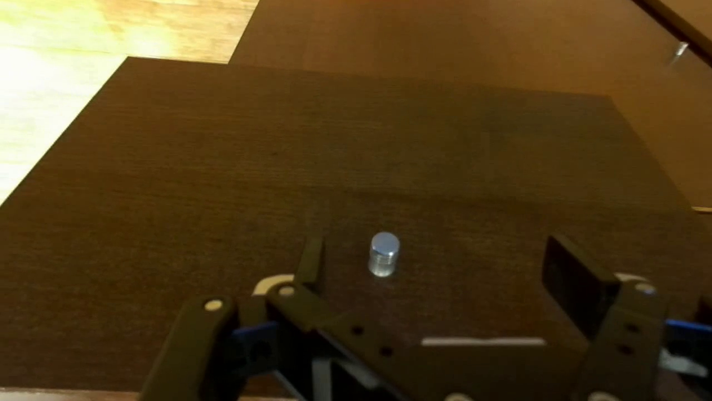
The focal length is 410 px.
* **more distant of pixel (473,352) / pixel (62,40):** pixel (62,40)
* **depth margin pixel (10,23) over pixel (448,20):** 0.335m
* **camera depth of pixel (245,35):** 0.573m
